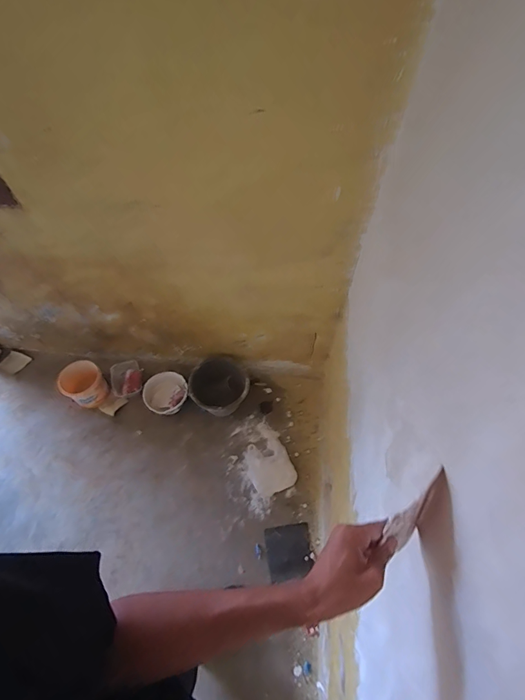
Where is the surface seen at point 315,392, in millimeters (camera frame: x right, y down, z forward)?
(235, 189, 1643)

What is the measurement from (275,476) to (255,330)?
58.6cm

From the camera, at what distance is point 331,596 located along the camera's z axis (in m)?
0.395

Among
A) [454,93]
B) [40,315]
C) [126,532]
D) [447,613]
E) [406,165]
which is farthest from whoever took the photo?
[40,315]

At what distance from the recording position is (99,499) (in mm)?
1439

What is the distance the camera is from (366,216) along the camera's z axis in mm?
973

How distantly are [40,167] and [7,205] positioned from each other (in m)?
0.203

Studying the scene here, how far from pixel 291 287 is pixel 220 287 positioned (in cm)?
23.8

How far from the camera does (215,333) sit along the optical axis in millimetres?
1505

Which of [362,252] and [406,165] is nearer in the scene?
[406,165]

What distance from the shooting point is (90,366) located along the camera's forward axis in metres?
1.574

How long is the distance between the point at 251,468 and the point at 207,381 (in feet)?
1.353

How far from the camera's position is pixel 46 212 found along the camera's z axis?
113.0cm

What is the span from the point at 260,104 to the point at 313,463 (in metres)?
1.217

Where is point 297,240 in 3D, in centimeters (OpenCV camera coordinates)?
(10.1, -31.6, 106.9)

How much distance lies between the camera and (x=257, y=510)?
1428 millimetres

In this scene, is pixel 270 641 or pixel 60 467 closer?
pixel 270 641

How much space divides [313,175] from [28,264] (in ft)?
3.414

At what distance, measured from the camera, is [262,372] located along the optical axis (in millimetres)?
1694

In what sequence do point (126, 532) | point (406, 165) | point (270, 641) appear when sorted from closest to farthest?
point (406, 165) → point (270, 641) → point (126, 532)

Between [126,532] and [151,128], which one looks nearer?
[151,128]

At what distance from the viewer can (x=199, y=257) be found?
1.156 meters

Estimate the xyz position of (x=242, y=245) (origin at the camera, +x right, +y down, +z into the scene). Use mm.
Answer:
(-61, -312, 1115)
